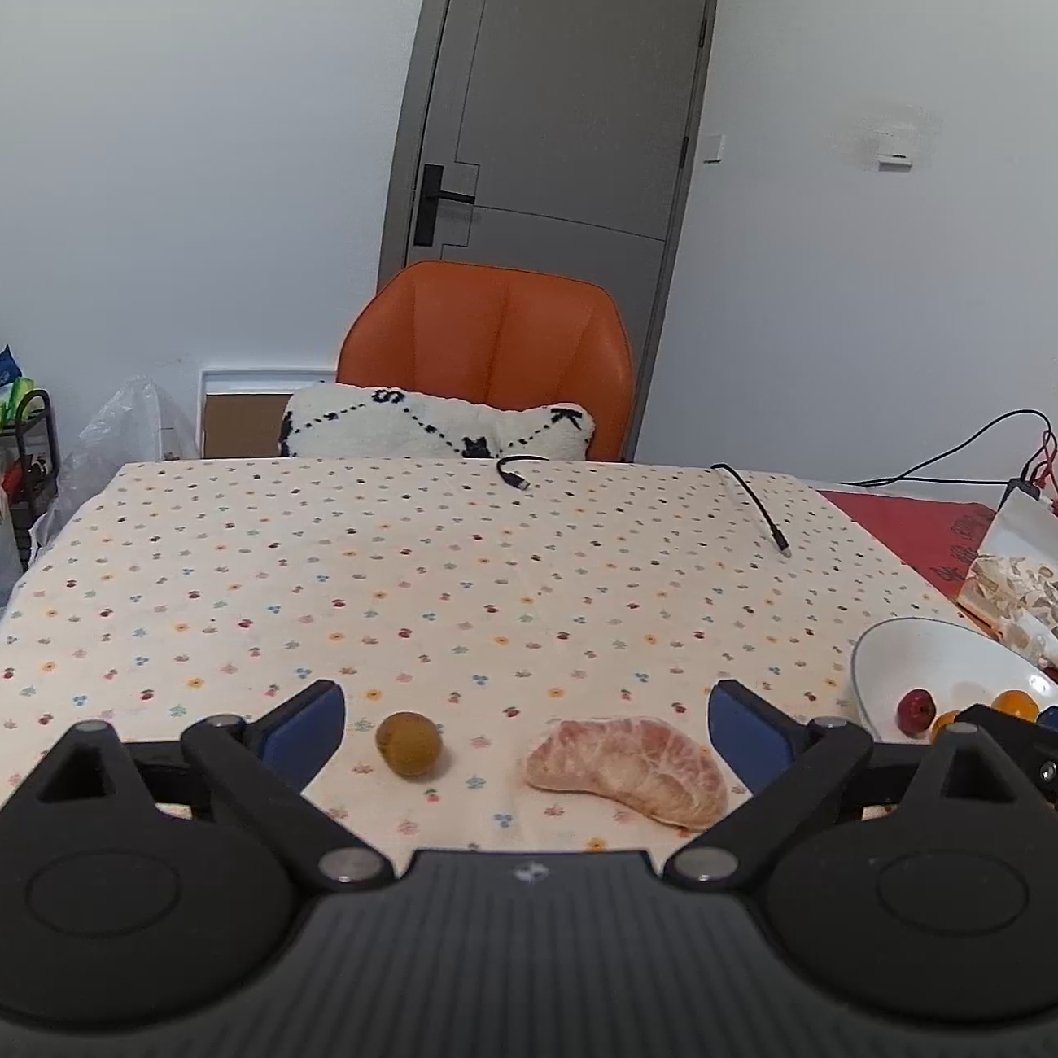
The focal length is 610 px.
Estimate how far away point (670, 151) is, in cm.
156.1
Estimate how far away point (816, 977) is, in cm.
4.0
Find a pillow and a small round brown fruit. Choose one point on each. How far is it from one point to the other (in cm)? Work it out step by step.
Pillow: at (334, 420), depth ≈ 85.4 cm
Small round brown fruit: at (406, 740), depth ≈ 23.3 cm
Difference in the image plane ≈ 35.6 cm
Depth difference = 85.4 - 23.3 = 62.1 cm
Total distance = √(difference in the image plane² + depth difference²) = √(35.6² + 62.1²) = 71.6 cm
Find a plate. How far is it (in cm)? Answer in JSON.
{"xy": [899, 655], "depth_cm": 32.5}
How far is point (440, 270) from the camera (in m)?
0.967
